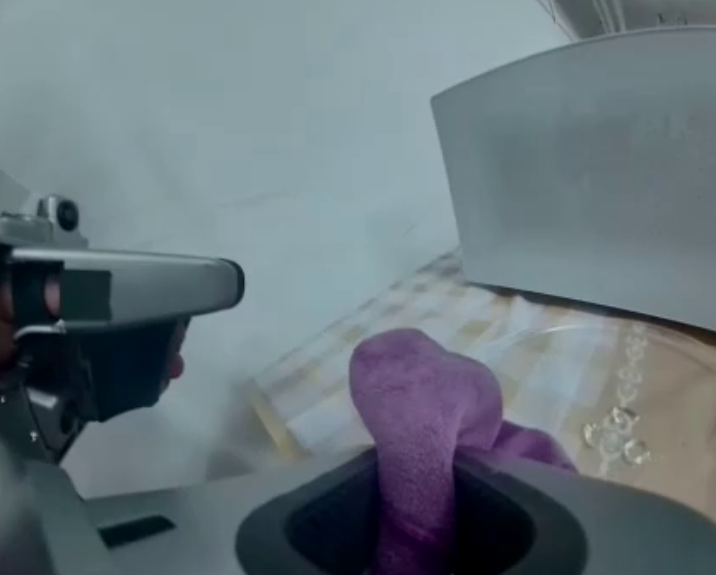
Find the distance between the cloth seen at (421, 399) and the camera. -> 9.2 cm
Quick one: pixel (433, 214) or pixel (532, 351), which is farther out from the camera? -> Pixel (433, 214)
Does pixel (188, 233) sit beyond the 20 cm mark from the camera? -> Yes
distance from camera to pixel (598, 170)? -> 15.1 cm
At what distance from the camera does pixel (400, 379) appear? -> 9.9 cm
Need depth of pixel (395, 219) from the camera. -> 59.4 cm
